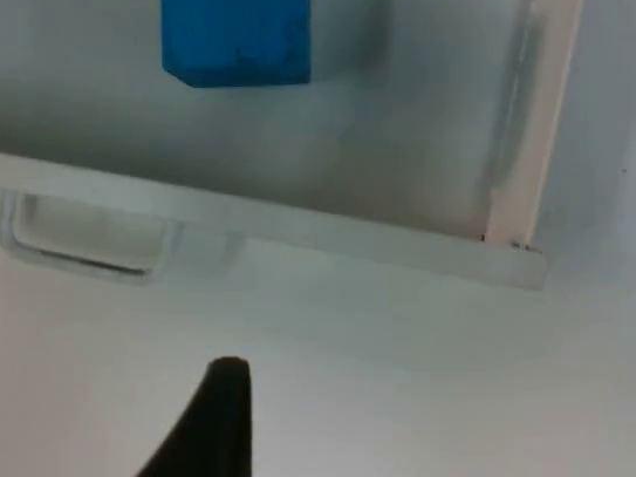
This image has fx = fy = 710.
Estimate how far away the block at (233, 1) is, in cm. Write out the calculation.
Actual size: about 5.0 cm
Endpoints: (161, 1), (309, 1)
Size in pixels = 309 - 161 = 148 px
Distance from the camera = focal length * actual size / size in pixels = 710 * 5.0 / 148 = 24.0 cm
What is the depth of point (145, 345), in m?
0.291
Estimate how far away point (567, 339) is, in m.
0.279
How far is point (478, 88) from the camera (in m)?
0.290
